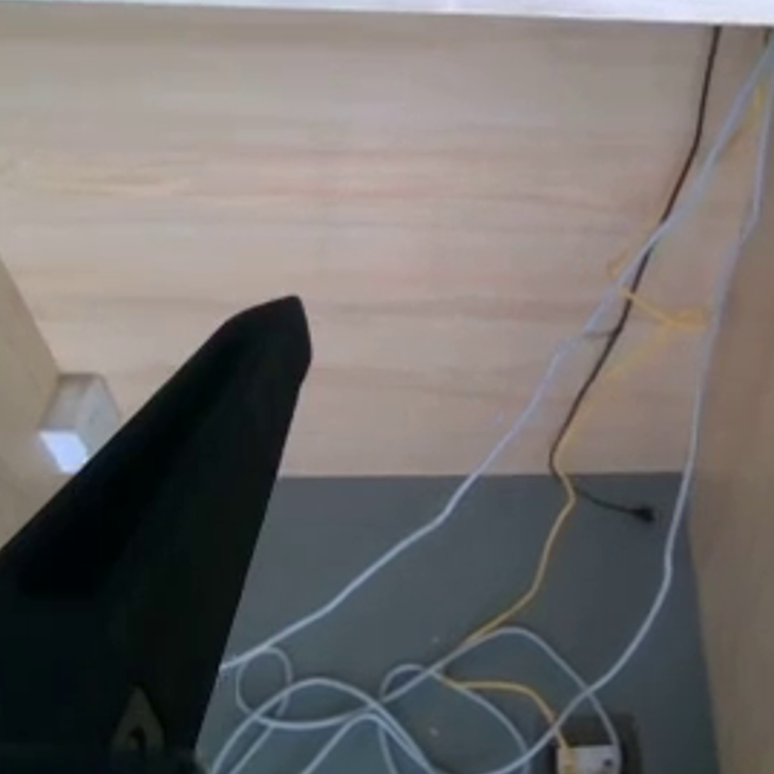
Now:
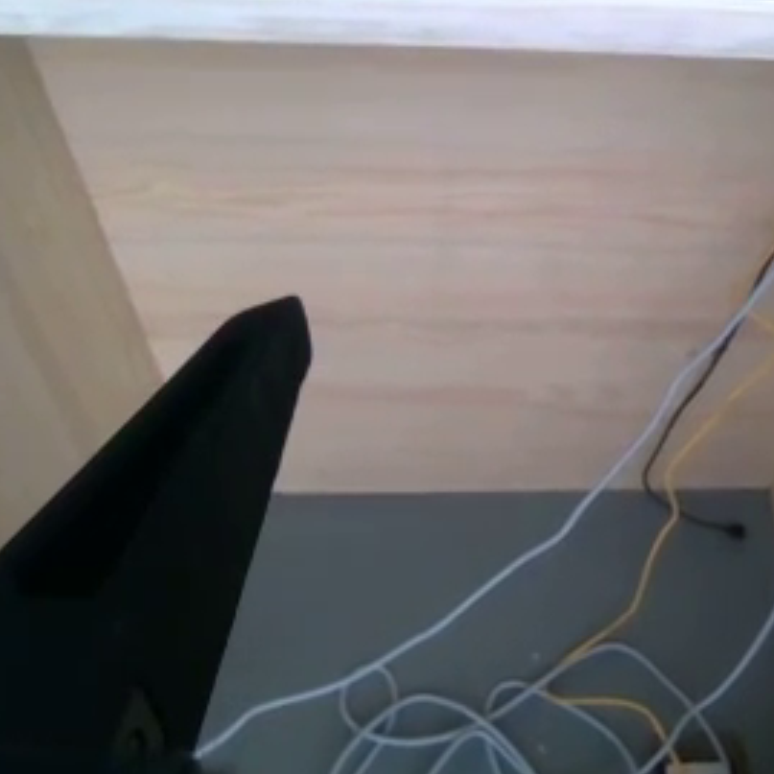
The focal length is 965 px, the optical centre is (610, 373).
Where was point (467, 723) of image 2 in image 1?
[360, 706]
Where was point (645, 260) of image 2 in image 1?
[528, 240]
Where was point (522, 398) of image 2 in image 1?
[420, 380]
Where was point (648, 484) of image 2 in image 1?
[553, 468]
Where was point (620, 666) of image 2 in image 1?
[518, 649]
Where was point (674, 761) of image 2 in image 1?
[562, 744]
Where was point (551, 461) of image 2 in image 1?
[457, 445]
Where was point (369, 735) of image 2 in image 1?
[260, 718]
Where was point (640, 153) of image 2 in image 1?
[509, 131]
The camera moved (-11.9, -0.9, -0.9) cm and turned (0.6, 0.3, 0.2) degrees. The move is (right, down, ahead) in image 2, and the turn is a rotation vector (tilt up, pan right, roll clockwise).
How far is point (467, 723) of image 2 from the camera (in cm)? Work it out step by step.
Same point in image 1: (360, 706)
Lens distortion: small
Without the rotation = (360, 706) rotated by (-0.6, -0.3, -0.2) degrees = (355, 719)
Parallax in x = 355 - 467 = -112 px
Pixels from centre = 355 - 610 = -255 px
Depth = (focal length * move right - pixels from centre * move ahead) / parallax = (965 * (-11.9) - (-255) * (-0.9)) / (-112) = (-11483.5 - 229.5) / (-112) = -11713 / (-112) = 104.6 cm
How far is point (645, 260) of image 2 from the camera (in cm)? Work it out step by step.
Same point in image 1: (528, 240)
Lens distortion: small
Without the rotation = (528, 240) rotated by (-0.6, -0.3, -0.2) degrees = (523, 251)
Parallax in x = 523 - 645 = -122 px
Pixels from centre = 523 - 610 = -87 px
Depth = (focal length * move right - pixels from centre * move ahead) / parallax = (965 * (-11.9) - (-87) * (-0.9)) / (-122) = (-11483.5 - 78.3) / (-122) = -11561.8 / (-122) = 94.8 cm
